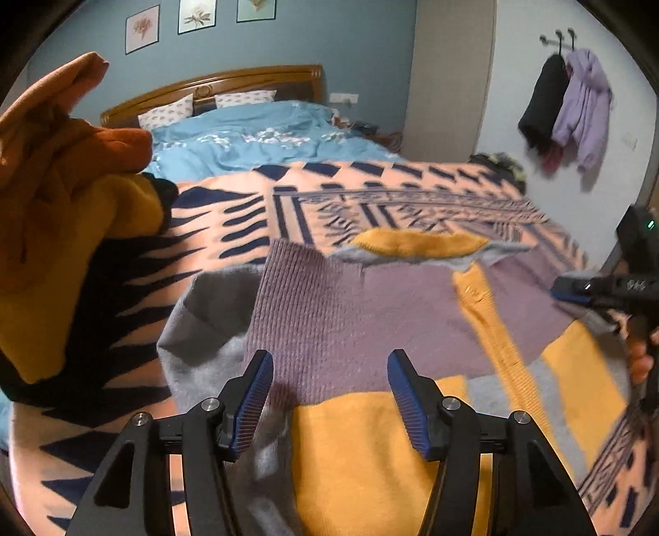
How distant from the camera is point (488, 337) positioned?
155 mm

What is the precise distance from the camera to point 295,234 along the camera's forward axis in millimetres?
260

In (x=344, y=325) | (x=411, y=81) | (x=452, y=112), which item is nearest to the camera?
(x=344, y=325)

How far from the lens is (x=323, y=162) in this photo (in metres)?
0.408

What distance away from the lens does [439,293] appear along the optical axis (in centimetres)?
19.0

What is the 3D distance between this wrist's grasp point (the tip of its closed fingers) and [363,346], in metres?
0.034

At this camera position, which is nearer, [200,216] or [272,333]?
[272,333]

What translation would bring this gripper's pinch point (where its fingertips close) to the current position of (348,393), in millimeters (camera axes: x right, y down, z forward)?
(10, 22, 3)

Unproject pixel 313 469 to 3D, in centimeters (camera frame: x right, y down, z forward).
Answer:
(-0.8, 8.5, 9.9)

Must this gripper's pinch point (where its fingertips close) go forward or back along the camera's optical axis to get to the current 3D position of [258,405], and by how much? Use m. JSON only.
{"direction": "back", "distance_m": 0.039}

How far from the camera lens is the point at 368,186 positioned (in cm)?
35.5

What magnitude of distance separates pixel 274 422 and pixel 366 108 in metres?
2.416

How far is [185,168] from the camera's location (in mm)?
640

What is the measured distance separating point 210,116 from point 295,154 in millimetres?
806

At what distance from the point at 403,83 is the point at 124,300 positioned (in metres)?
2.578

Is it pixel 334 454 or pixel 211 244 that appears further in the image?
pixel 211 244

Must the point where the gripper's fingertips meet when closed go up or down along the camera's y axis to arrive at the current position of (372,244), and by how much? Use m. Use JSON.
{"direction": "up", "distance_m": 0.073}

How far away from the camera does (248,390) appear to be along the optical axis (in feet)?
0.281

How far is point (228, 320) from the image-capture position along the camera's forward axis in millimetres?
160

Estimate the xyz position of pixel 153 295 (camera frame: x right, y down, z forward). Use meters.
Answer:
(-0.169, 0.004, 0.199)

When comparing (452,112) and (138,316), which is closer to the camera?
(138,316)

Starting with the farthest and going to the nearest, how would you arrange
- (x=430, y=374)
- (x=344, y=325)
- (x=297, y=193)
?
1. (x=297, y=193)
2. (x=344, y=325)
3. (x=430, y=374)

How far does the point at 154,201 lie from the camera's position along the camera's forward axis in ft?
0.645

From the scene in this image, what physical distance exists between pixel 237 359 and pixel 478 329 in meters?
0.167

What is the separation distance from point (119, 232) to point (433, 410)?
0.895 ft

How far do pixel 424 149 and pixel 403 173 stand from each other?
1.945 m

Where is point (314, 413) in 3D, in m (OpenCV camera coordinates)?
(-0.009, 0.065, 0.123)
